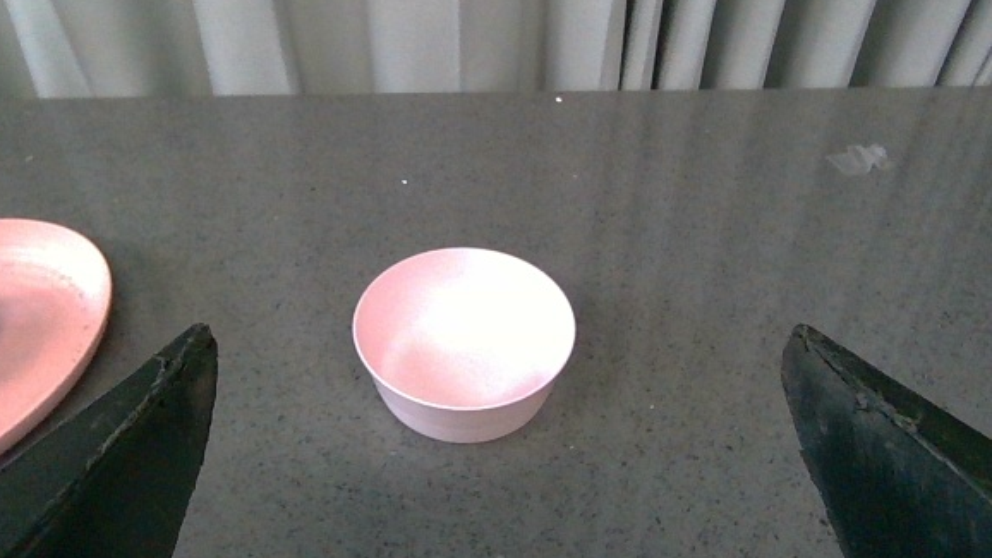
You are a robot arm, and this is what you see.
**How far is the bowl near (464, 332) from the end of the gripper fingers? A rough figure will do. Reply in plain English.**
The separation between the fingertips and the bowl near (464, 332) measures 0.33 meters.

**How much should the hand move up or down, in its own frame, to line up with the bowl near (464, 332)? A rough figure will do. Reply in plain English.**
For the arm to point straight at the bowl near (464, 332), its up/down shift in the gripper frame is 0.22 meters down.

